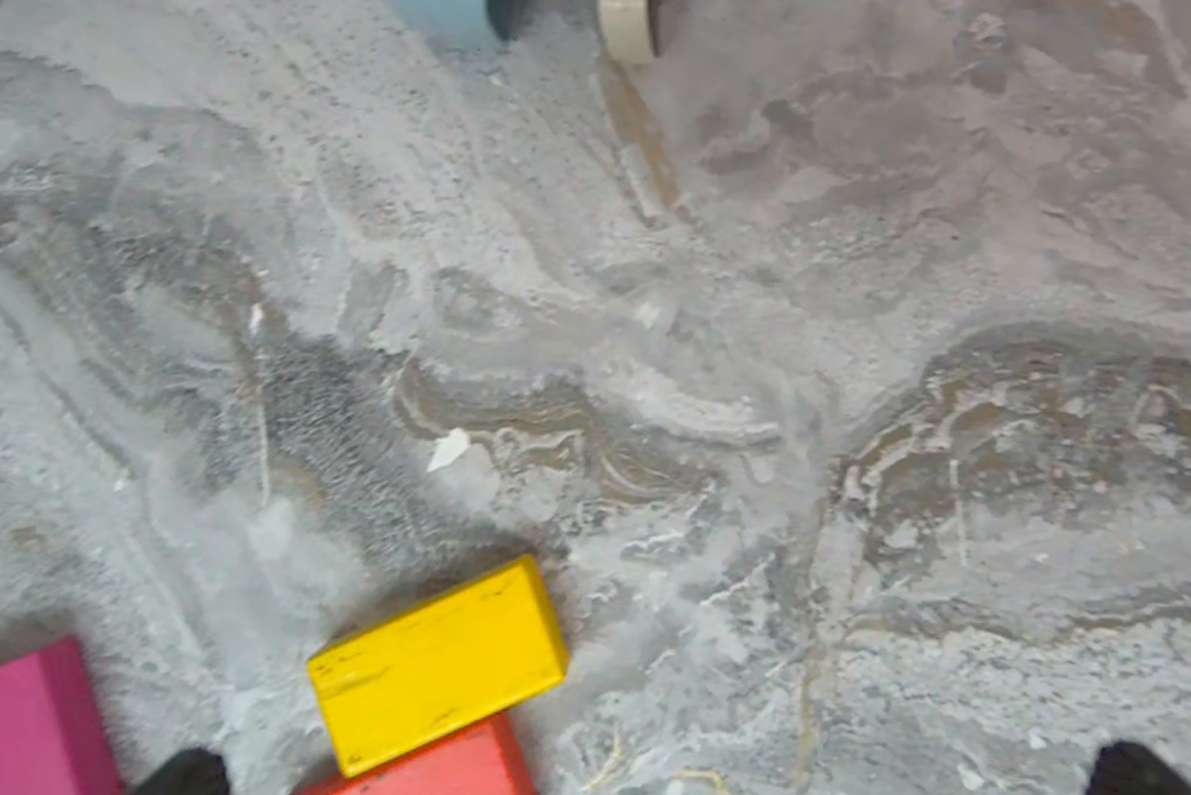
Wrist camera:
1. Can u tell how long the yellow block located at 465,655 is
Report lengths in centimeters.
6.0 cm.
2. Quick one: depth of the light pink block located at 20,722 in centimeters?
21.9 cm.
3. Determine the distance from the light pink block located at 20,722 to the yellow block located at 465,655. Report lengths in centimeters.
11.0 cm.
